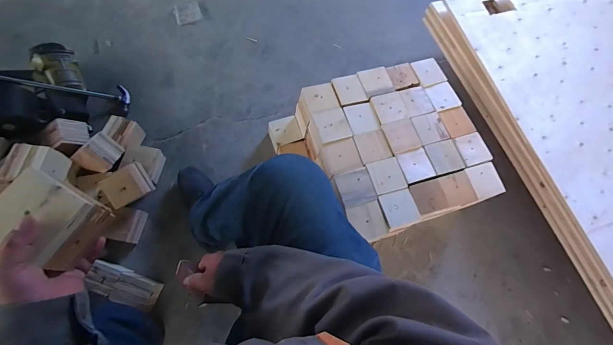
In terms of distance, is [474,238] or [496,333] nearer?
[496,333]

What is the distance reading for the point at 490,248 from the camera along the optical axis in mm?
1073

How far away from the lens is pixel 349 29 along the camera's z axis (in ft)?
4.259

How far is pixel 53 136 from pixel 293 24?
0.933 m

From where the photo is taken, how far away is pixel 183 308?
0.901 metres

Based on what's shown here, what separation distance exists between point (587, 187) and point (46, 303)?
51.33 inches

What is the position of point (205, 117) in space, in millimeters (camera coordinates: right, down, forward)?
(-352, -194, 1086)

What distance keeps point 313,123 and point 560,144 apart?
0.807 m

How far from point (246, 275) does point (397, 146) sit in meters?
0.563

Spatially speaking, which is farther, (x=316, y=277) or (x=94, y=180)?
(x=94, y=180)

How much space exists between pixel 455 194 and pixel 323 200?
47.9 cm

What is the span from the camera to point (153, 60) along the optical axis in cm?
113.8

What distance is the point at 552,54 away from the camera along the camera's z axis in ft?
3.690

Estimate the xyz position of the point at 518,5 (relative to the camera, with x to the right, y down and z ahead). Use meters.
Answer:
(0.829, -0.654, 1.189)

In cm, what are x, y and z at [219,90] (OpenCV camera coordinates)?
(-31.9, -30.1, 113.8)

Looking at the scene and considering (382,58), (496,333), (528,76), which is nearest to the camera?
(496,333)

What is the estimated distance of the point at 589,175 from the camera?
97.4cm

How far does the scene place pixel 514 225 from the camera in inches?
42.86

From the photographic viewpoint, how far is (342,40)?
127.9cm

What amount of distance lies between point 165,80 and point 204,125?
0.243 metres

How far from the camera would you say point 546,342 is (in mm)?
984

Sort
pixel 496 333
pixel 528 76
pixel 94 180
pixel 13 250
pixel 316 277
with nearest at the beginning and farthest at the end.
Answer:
pixel 13 250 → pixel 316 277 → pixel 94 180 → pixel 496 333 → pixel 528 76
